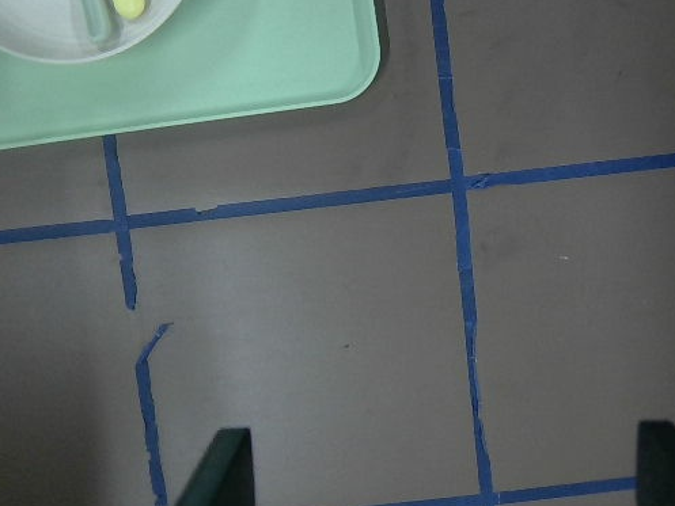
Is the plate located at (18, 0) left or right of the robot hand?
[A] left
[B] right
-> A
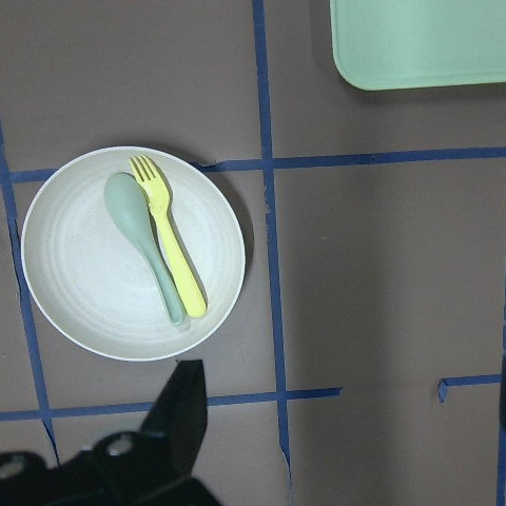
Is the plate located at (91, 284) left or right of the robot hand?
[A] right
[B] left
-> B
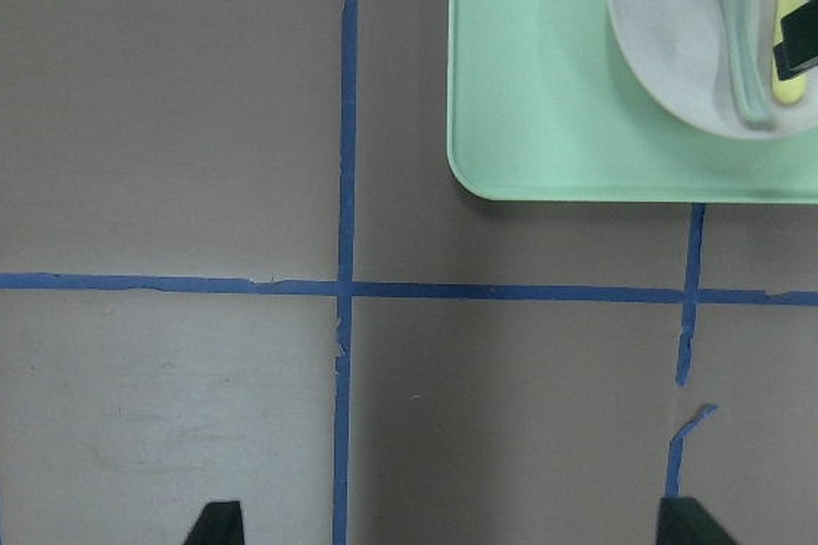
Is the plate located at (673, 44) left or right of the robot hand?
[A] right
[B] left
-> A
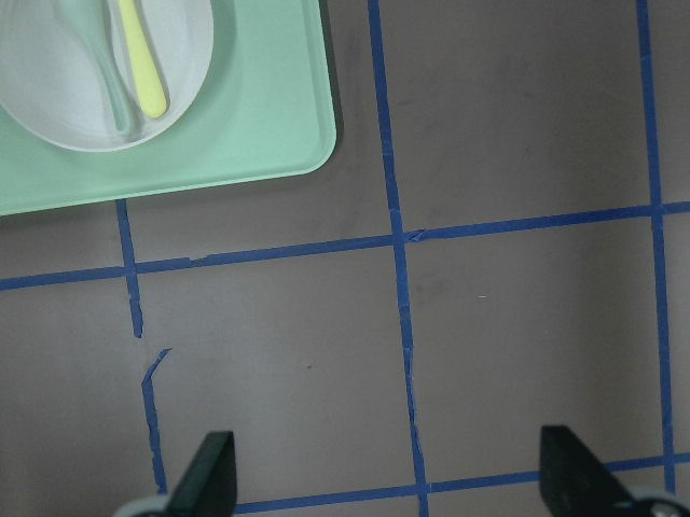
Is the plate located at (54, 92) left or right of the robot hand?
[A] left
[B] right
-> A
